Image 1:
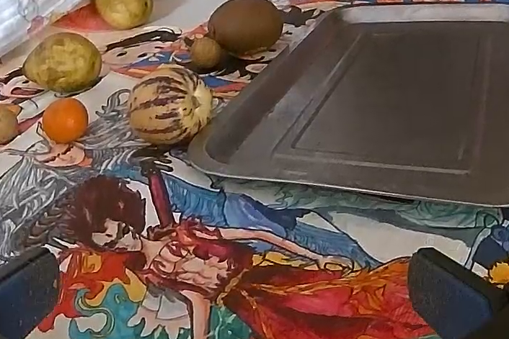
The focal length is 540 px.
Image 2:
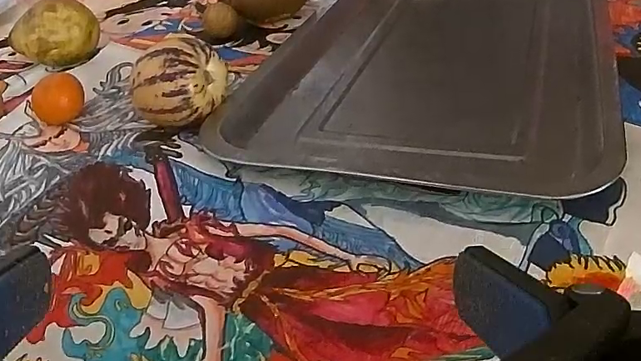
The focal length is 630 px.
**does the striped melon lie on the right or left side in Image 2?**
left

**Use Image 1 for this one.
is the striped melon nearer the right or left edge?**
left

